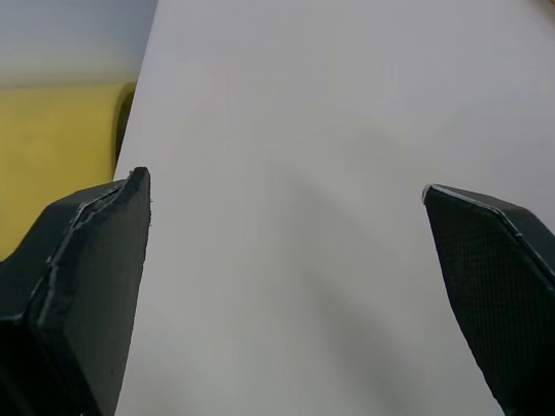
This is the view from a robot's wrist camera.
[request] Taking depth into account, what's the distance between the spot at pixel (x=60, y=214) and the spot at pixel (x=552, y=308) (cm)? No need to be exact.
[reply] 8 cm.
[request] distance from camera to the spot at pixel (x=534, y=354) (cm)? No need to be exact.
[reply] 6 cm.
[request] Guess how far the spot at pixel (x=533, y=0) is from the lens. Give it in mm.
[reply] 208 mm.
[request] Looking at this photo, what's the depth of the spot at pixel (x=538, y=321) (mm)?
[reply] 62 mm.
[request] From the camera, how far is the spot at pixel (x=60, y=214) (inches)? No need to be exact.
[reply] 3 in.
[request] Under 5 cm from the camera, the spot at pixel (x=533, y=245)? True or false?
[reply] False.
